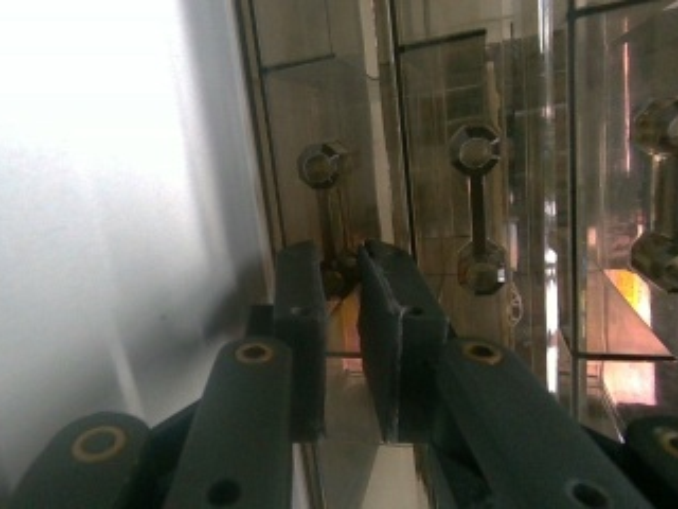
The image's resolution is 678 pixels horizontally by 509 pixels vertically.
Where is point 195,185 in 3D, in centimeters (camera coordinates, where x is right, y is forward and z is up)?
(-2.9, 9.0, 1.4)

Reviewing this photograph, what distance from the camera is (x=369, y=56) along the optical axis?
0.09m

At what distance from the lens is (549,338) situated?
0.294 ft

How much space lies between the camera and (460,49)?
0.08 metres

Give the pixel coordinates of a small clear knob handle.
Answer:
(329, 200)

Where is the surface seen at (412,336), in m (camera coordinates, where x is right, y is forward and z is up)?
(0.011, 0.075, -0.013)

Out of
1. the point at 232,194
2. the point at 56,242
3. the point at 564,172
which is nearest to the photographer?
the point at 56,242

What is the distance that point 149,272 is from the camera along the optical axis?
7.6cm

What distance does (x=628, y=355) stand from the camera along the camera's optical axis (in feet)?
0.29

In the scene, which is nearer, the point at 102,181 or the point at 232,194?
the point at 102,181

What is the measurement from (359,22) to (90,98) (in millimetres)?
50

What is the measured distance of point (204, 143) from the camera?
0.09 metres

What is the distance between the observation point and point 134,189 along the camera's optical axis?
73 millimetres

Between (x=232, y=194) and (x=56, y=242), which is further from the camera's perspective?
(x=232, y=194)

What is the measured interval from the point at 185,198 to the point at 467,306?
0.191ft

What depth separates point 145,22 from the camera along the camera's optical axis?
0.252 feet

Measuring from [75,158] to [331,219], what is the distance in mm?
49
